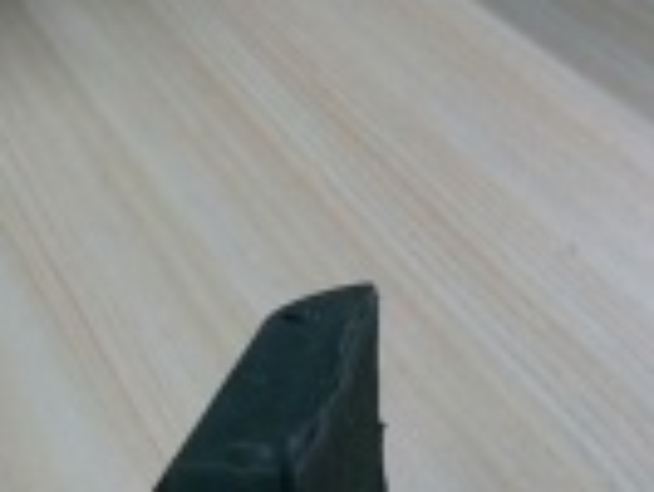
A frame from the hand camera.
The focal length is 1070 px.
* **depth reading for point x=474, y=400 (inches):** 7.3
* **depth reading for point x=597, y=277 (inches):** 7.7
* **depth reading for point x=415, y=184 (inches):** 8.9
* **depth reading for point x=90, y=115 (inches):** 10.8
